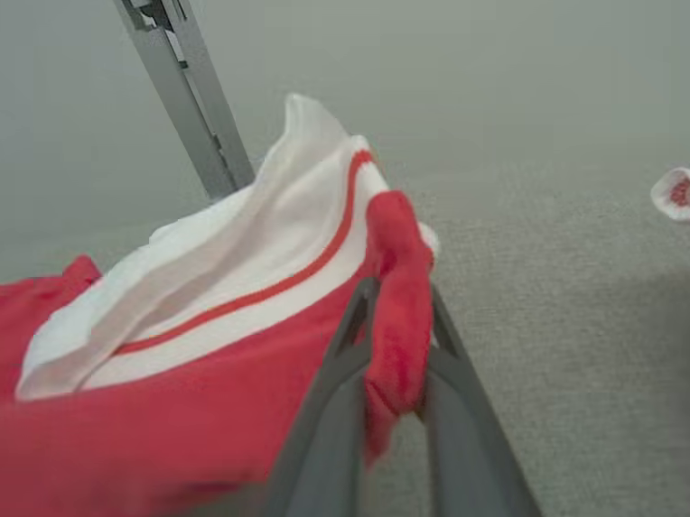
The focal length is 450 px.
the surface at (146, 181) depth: 0.64 meters
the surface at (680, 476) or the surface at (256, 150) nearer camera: the surface at (680, 476)
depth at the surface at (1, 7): 0.51 meters
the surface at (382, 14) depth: 0.50 meters
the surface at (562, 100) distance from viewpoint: 0.55 meters
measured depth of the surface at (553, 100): 0.55 meters
